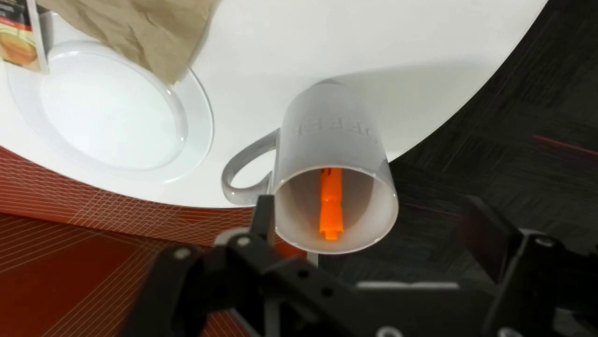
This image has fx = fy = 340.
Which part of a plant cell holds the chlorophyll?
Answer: the chloroplasts
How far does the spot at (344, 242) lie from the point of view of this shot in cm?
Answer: roughly 27.9 cm
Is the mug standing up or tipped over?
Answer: It's tipped over, lying on its side.
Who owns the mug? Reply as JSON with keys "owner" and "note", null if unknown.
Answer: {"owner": null, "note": "can't tell from the photo"}
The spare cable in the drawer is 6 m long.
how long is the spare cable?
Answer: 6 m
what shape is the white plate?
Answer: round, with a flat rim
